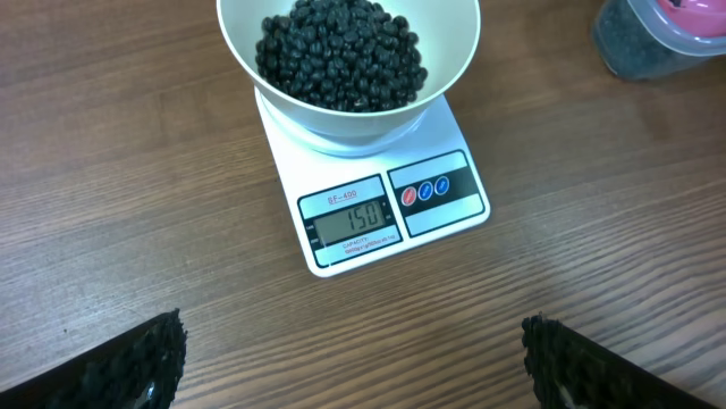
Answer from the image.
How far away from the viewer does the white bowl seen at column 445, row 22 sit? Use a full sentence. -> The depth of the white bowl is 27.5 centimetres.
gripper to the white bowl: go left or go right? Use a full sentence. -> Relative to my fingers, the white bowl is on my right.
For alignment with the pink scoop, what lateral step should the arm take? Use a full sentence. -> The left-right offset of the pink scoop with respect to the end effector is 28.4 centimetres to the right.
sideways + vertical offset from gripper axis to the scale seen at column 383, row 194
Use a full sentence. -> Aligning the claw with the scale seen at column 383, row 194 in the gripper's frame takes 1.6 centimetres to the right and 4.6 centimetres down.
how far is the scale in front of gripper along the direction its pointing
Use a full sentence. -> The approach depth from the fingertips to the scale is about 19.0 centimetres.
